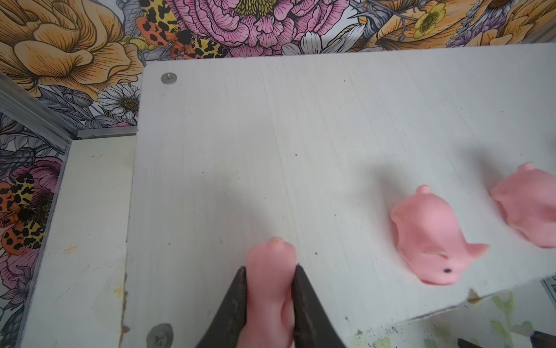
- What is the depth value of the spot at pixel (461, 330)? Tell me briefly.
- 16.4 inches from the camera.
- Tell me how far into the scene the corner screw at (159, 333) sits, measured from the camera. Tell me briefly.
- Close to 3.7 inches.
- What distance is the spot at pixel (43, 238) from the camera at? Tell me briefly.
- I'd estimate 16.3 inches.
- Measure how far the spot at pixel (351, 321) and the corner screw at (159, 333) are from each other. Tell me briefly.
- Close to 3.8 inches.
